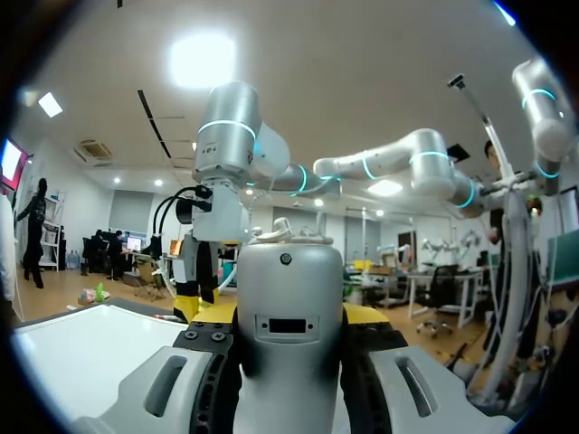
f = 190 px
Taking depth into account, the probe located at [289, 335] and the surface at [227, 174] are twenty-three centimetres apart.
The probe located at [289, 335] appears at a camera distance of seven centimetres.
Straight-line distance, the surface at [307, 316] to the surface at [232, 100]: thirty-two centimetres.
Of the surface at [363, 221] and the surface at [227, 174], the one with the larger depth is the surface at [363, 221].
